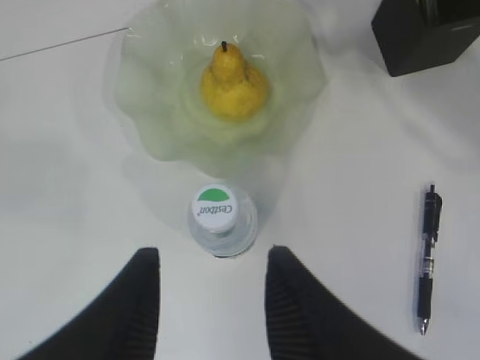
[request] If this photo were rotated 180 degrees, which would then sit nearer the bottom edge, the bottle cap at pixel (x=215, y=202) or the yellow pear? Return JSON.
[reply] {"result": "the yellow pear"}
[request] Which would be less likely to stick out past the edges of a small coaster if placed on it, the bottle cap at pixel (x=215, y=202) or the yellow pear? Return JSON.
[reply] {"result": "the bottle cap"}
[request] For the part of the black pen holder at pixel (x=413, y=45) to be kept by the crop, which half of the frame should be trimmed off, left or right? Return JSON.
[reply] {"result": "left"}
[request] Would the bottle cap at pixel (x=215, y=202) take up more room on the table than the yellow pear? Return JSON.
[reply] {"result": "no"}
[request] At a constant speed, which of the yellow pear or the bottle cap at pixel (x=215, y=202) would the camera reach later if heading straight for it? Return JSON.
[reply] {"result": "the yellow pear"}
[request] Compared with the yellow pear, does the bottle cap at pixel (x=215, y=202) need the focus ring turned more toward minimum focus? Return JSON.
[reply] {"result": "yes"}
